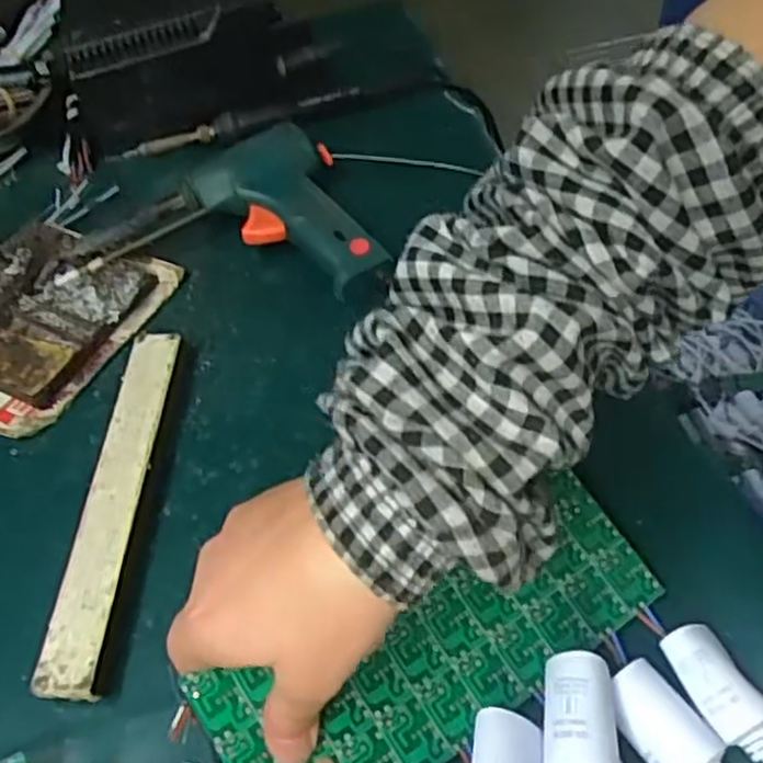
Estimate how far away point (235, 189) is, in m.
0.486
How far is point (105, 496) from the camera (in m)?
0.387
